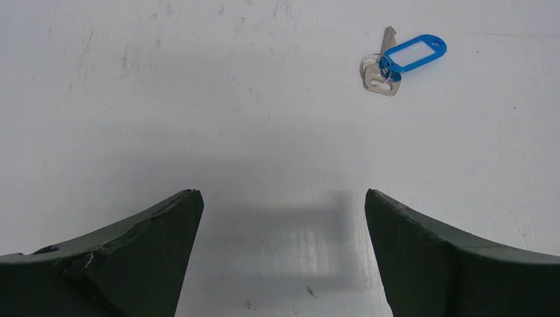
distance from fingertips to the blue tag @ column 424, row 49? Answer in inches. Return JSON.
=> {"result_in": 6.0}
